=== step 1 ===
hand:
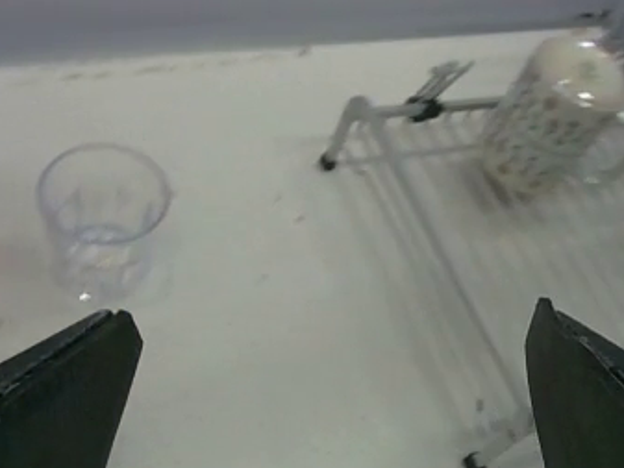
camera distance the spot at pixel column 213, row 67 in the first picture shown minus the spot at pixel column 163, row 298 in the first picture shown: 154 millimeters
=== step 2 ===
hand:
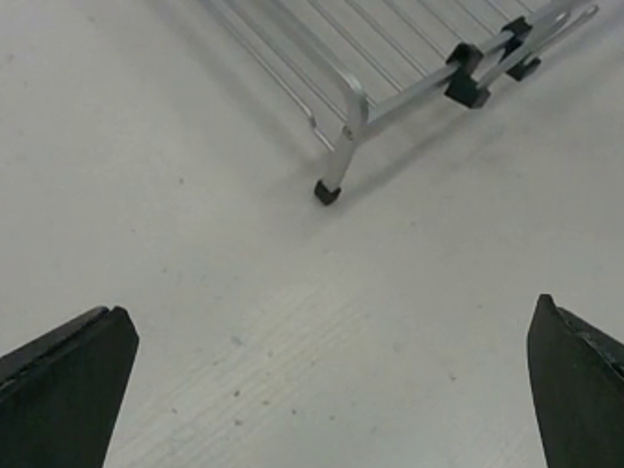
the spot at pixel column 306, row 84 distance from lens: 466 millimeters
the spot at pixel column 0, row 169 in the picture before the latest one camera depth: 578 millimeters
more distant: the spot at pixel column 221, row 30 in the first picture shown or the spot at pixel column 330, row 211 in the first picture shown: the spot at pixel column 221, row 30 in the first picture shown
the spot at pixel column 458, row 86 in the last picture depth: 428 millimeters
